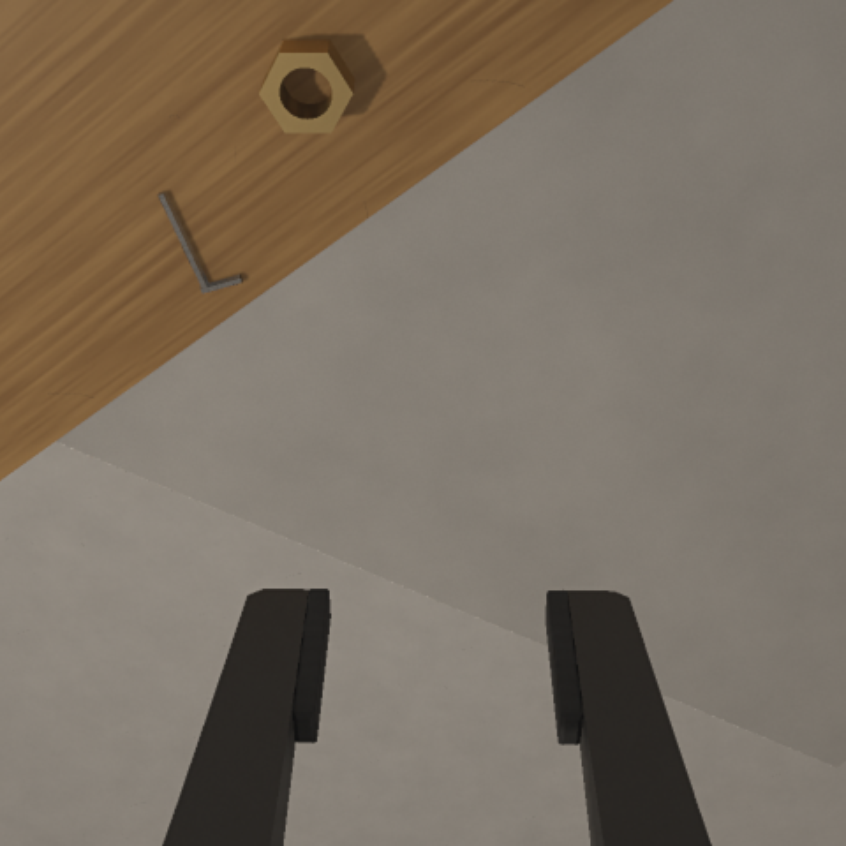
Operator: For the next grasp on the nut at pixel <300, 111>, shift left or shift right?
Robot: left
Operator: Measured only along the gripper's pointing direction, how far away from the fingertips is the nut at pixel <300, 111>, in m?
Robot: 0.271 metres
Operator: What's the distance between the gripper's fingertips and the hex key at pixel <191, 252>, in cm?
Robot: 30.4 centimetres
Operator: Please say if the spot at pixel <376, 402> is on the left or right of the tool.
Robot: left
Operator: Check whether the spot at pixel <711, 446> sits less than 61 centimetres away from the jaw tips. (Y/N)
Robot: Y
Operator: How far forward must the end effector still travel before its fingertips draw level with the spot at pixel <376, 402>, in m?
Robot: 0.284 metres
